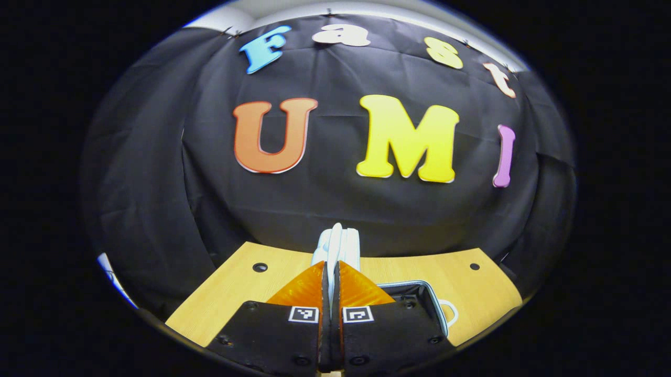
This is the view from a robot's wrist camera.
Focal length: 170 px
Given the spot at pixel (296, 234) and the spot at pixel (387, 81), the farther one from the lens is the spot at pixel (296, 234).
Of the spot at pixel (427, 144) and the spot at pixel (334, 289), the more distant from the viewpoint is the spot at pixel (427, 144).
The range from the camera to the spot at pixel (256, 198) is 53.6 centimetres.
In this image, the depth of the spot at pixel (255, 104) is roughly 46.2 centimetres.
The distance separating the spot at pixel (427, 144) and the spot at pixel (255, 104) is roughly 59.9 centimetres.
